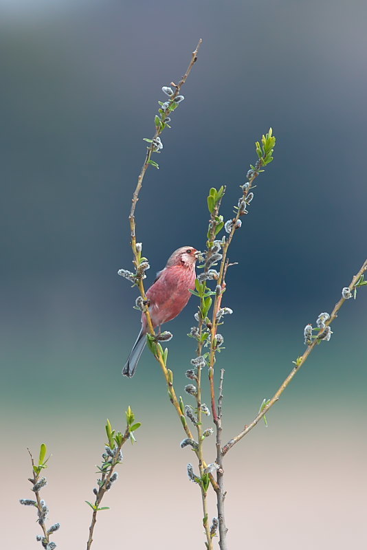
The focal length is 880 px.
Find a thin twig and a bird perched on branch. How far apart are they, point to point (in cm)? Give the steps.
Thin twig: pixel (135, 255), depth ≈ 78.4 cm
Bird perched on branch: pixel (166, 298), depth ≈ 96.6 cm
Offset in the image plane ≈ 5.0 cm
Depth offset = 96.6 − 78.4 = 18.2 cm
Straight-line distance = √(offset in the image plane² + depth offset²) = √(5.0² + 18.2²) = 18.9 cm
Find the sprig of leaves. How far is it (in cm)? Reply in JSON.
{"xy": [266, 148], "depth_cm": 80.4}
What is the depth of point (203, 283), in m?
0.78
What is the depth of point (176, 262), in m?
1.00
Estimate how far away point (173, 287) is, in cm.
97.1
